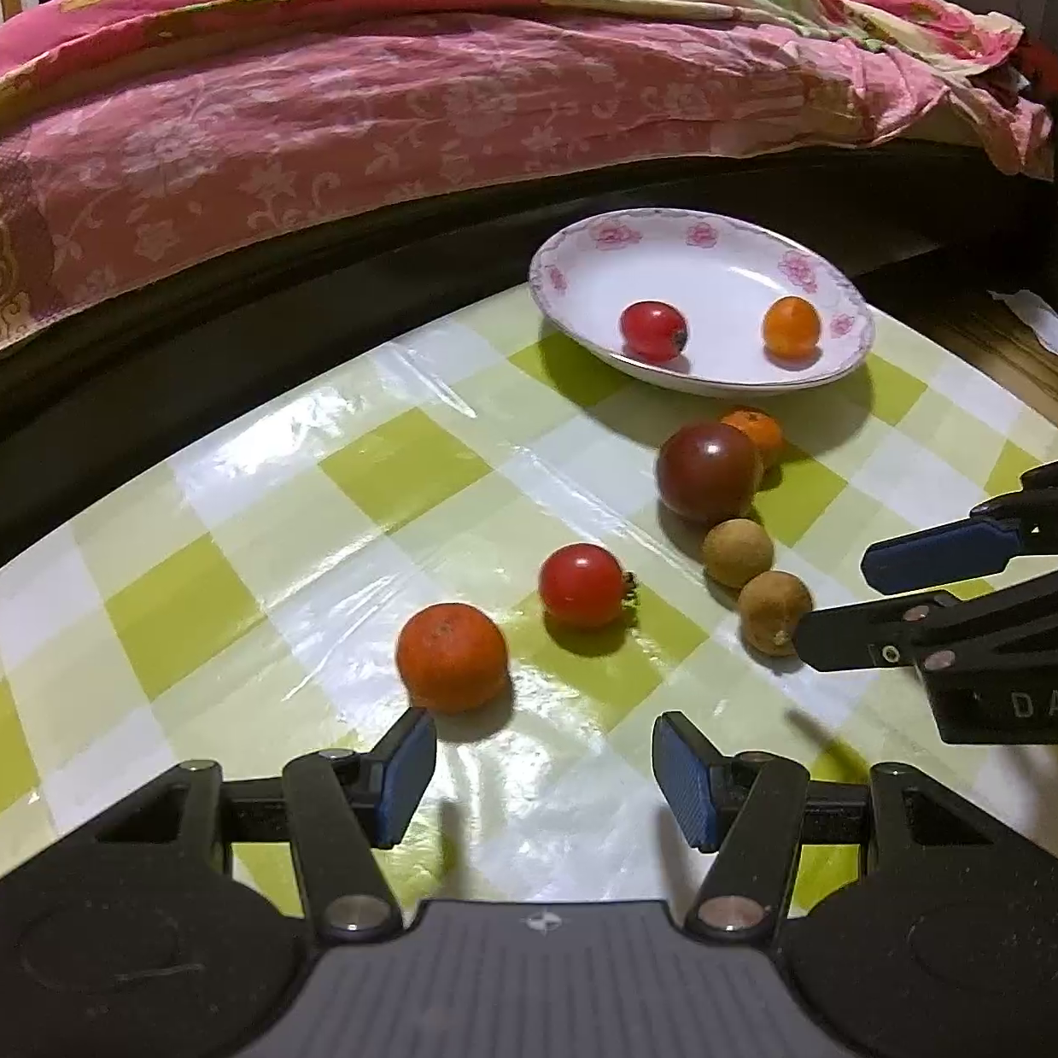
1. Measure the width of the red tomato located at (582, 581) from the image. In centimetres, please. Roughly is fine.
3 cm
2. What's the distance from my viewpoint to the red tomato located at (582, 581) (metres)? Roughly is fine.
0.21 m
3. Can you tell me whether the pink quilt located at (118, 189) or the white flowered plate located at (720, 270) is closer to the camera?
the pink quilt
